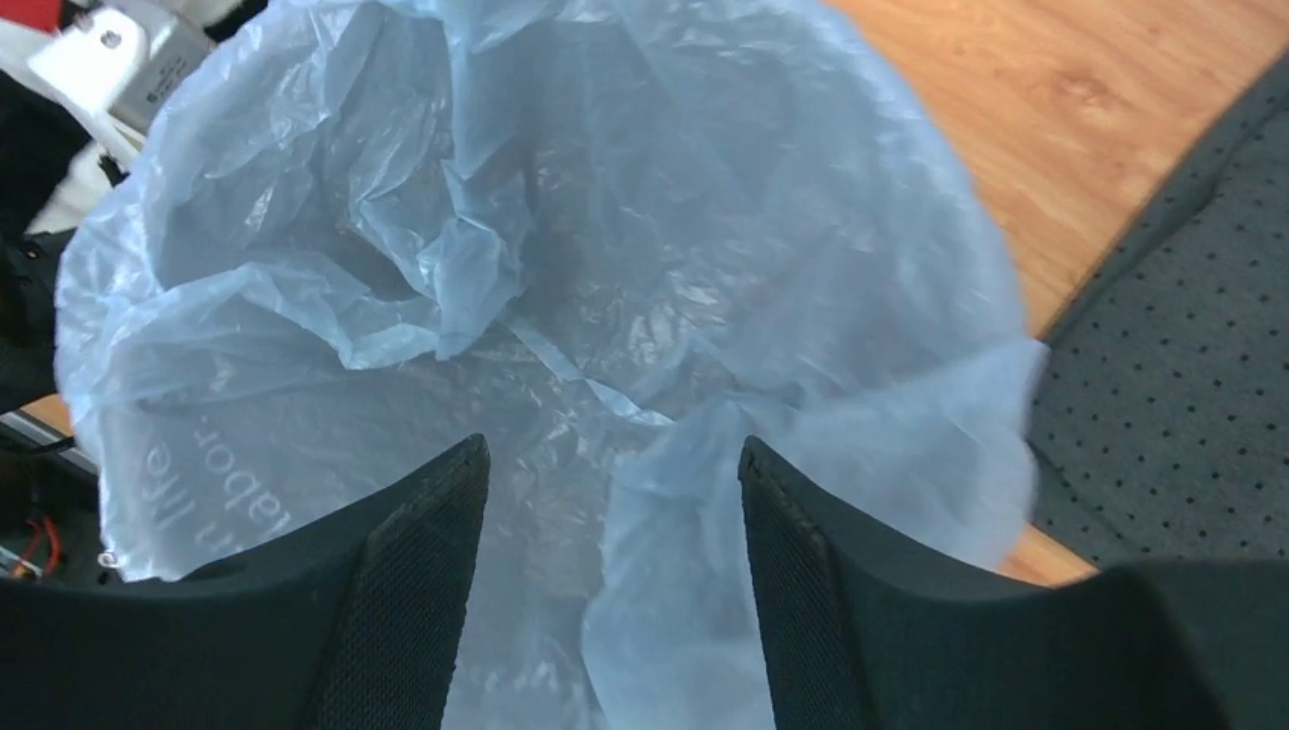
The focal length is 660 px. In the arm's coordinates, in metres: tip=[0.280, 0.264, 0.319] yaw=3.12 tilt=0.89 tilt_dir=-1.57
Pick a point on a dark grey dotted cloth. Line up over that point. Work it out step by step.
Dark grey dotted cloth: pixel (1162, 406)
Going straight down, the gripper lands at: (643, 399)
Offset right in the image ≈ 0.331 m
Offset up in the image ≈ -0.006 m
Image right, in the arm's axes = (cos(yaw), sin(yaw)) = (cos(3.12), sin(3.12)) = (-1.000, 0.022)
Image up, in the arm's axes = (-sin(yaw), cos(yaw)) = (-0.022, -1.000)
Move = offset right * image right + offset up * image up = 0.331 * (-1.000, 0.022) + (-0.006) * (-0.022, -1.000) = (-0.331, 0.013) m
Goal = tip + move = (0.280, 0.264) + (-0.331, 0.013) = (-0.051, 0.277) m
Distance to move = sqrt((-0.331)^2 + 0.013^2) = 0.331 m
Already lined up (within 0.02 m)? 0.331 >= 0.02, so no
